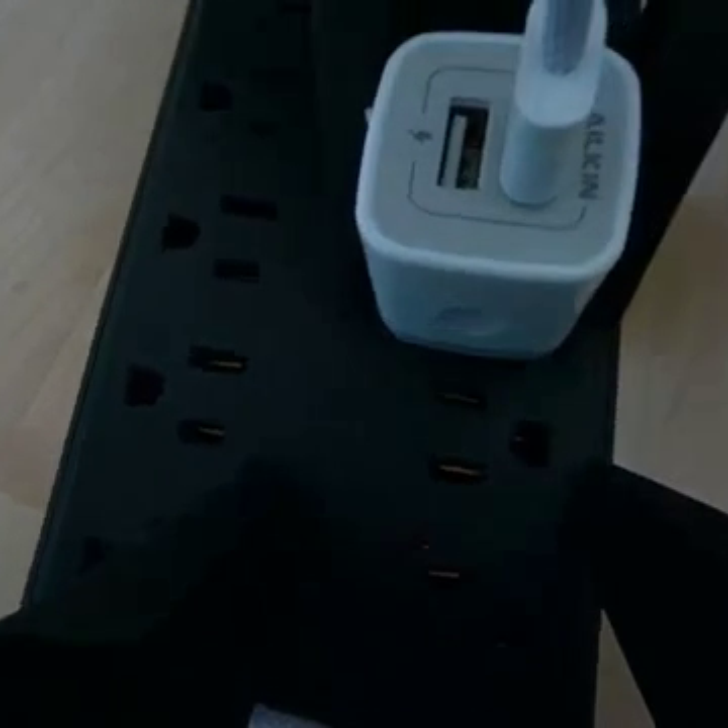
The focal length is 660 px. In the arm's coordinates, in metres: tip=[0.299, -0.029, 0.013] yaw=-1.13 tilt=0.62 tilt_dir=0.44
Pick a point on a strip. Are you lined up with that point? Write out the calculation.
Strip: at (304, 405)
Spot straight below the gripper: (429, 484)
Error right in the picture ≈ -0.020 m
Error up in the picture ≈ 0.012 m
Picture right, in the arm's axes = (cos(yaw), sin(yaw)) = (cos(-1.13), sin(-1.13)) = (0.427, -0.904)
Picture up, in the arm's axes = (-sin(yaw), cos(yaw)) = (0.904, 0.427)
Move = error right × picture right + error up × picture up = -0.020 × (0.427, -0.904) + 0.012 × (0.904, 0.427) = (0.002, 0.023) m
New position = tip + move = (0.299, -0.029) + (0.002, 0.023) = (0.301, -0.006) m
Distance to move = √(0.002² + 0.023²) = 0.023 m
Lined up (within 0.02 m)? 0.023 ≥ 0.02, so no
